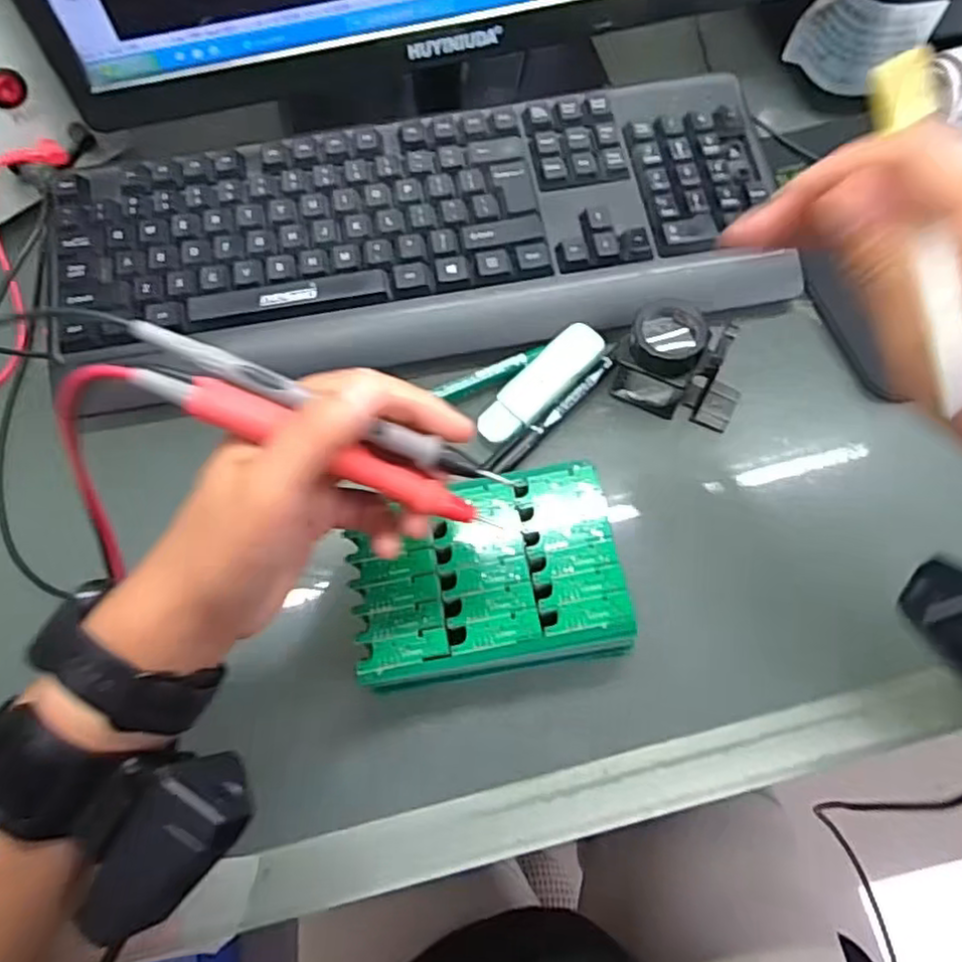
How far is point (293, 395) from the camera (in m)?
0.24
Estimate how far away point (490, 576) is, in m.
0.33
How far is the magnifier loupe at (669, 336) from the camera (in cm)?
36.2
